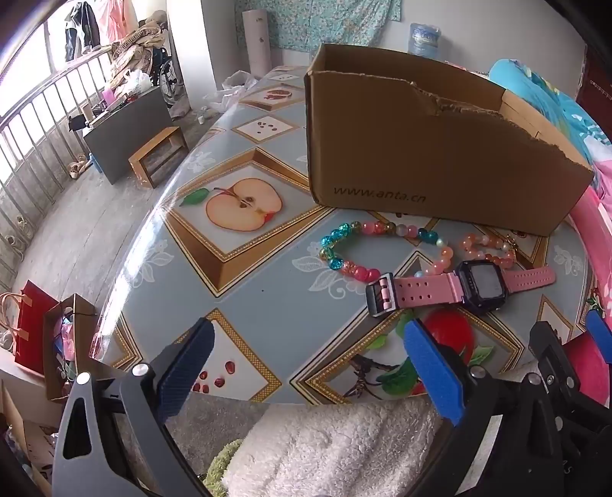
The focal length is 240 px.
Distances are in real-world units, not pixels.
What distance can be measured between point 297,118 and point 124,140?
1.322m

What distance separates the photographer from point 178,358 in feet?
0.237

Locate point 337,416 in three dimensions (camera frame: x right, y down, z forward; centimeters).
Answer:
(2.2, 10.9, 13.4)

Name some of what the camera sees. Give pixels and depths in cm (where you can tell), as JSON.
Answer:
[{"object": "open brown cardboard box", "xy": [421, 153], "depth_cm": 13.5}, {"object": "table", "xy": [268, 306], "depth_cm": 15.2}, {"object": "stool", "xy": [157, 157], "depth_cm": 97.9}, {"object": "orange-pink bead bracelet", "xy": [486, 249]}, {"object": "multicoloured bead bracelet", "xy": [367, 245]}, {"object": "pink-strapped watch", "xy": [459, 287], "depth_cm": 14.1}]

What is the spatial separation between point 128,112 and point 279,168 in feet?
4.486

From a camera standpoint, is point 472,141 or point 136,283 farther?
point 136,283

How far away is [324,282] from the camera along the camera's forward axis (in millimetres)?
160

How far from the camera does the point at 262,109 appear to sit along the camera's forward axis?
1.038 ft

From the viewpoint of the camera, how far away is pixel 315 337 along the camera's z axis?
0.461 ft

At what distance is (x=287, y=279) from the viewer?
16.2 cm

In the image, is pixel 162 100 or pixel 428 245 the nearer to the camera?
pixel 428 245

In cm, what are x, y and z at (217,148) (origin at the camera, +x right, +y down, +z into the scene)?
(-11.0, -13.6, 25.4)

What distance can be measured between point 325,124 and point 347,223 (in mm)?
83

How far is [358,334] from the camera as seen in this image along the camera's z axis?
5.51 inches

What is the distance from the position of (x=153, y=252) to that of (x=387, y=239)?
198mm

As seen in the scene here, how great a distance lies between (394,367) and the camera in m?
0.128

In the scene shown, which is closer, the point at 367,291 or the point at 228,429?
the point at 367,291

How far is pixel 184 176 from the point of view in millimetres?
229
